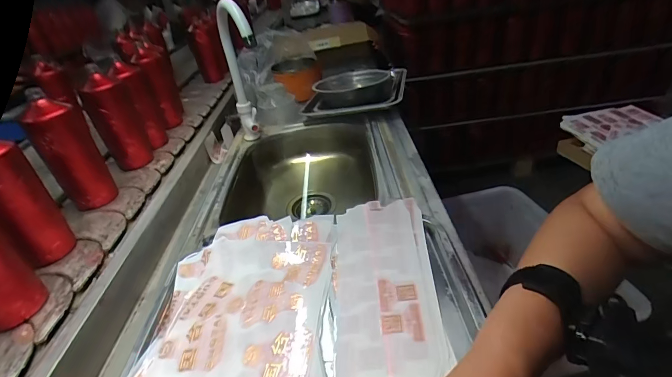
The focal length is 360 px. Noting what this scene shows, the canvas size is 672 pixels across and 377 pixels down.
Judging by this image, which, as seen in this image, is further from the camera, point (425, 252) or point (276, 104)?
point (276, 104)

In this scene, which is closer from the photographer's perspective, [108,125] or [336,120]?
[108,125]

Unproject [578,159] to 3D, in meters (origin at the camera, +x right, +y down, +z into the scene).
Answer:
(0.762, -0.091, 1.119)

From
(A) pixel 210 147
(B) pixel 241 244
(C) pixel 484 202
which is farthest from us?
(C) pixel 484 202

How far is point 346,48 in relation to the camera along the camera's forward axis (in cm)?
139.2

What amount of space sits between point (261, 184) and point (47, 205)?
0.487 metres

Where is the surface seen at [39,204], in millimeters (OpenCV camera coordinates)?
(-437, 23, 525)

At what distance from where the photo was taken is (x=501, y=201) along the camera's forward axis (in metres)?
1.241

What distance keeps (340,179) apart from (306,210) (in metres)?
0.149

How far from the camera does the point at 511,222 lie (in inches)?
49.94

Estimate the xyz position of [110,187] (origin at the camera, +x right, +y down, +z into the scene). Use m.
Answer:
(-0.423, -0.002, 0.670)

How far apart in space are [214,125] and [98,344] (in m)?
0.578

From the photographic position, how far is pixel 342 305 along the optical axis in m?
0.421

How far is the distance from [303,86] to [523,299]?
857 millimetres

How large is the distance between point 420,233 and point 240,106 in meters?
0.537

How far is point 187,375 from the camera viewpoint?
377 millimetres

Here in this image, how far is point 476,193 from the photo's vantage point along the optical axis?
127.0 centimetres

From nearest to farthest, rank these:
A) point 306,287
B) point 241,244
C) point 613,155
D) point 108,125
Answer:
point 613,155 < point 306,287 < point 241,244 < point 108,125

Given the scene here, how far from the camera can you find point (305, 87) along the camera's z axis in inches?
40.13

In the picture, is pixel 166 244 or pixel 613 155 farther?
pixel 166 244

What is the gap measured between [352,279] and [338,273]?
2.1cm

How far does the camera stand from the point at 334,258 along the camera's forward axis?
1.608 feet

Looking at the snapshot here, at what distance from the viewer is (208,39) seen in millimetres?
1133
